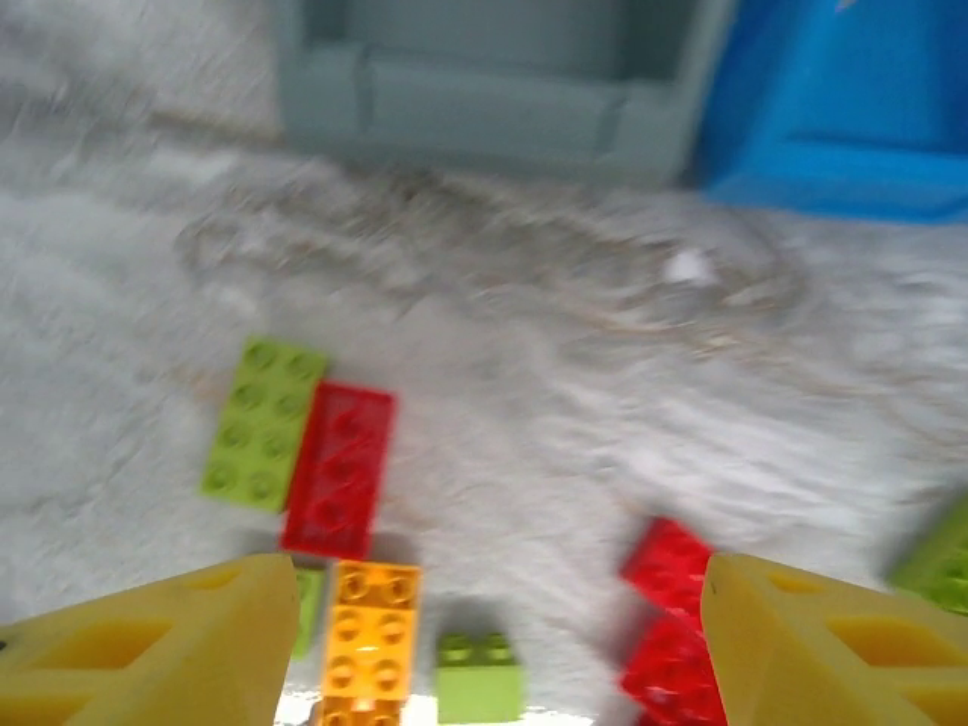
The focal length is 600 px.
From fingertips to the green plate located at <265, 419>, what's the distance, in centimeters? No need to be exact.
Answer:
~16 centimeters
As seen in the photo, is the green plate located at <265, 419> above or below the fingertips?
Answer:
above
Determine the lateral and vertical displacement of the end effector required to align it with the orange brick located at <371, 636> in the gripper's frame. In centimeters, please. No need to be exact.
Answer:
5 centimeters to the left and 11 centimeters down
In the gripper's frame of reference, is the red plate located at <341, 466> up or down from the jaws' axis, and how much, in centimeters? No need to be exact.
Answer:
6 centimeters down
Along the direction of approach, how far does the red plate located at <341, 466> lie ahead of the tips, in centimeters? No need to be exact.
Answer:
~12 centimeters
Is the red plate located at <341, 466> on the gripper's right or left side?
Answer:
left
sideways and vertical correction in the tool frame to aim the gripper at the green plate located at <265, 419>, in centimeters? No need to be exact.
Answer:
9 centimeters to the left and 4 centimeters down
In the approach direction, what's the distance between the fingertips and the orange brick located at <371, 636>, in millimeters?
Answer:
~83 millimeters
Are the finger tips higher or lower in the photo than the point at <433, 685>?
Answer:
higher
